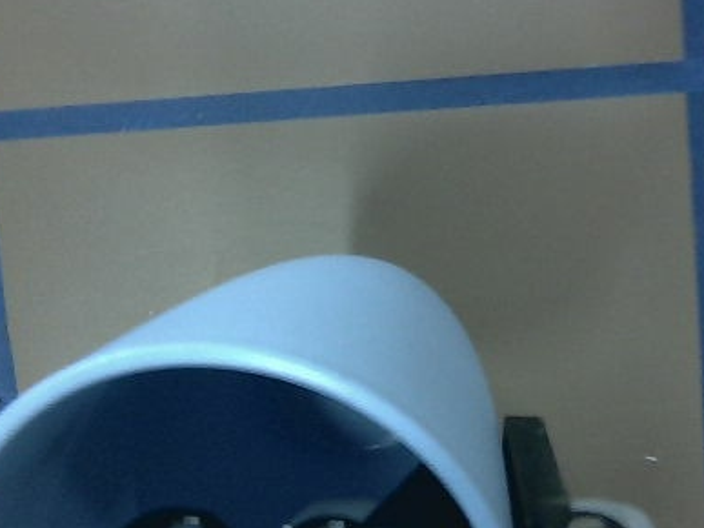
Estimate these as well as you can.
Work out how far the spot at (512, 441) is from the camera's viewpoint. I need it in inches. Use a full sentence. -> In camera coordinates, the spot at (512, 441) has a depth of 5.9 inches.
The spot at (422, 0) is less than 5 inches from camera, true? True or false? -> false
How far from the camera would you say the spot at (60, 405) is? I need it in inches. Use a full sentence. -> The camera depth at the spot at (60, 405) is 5.5 inches.
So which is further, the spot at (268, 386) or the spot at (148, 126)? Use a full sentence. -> In terms of distance to the camera, between the spot at (268, 386) and the spot at (148, 126) the larger belongs to the spot at (148, 126).
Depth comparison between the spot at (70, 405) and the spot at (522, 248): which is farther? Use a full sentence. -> When the spot at (70, 405) and the spot at (522, 248) are compared by camera distance, the farther is the spot at (522, 248).
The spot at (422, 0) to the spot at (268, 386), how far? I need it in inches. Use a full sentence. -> The distance from the spot at (422, 0) to the spot at (268, 386) is 5.1 inches.
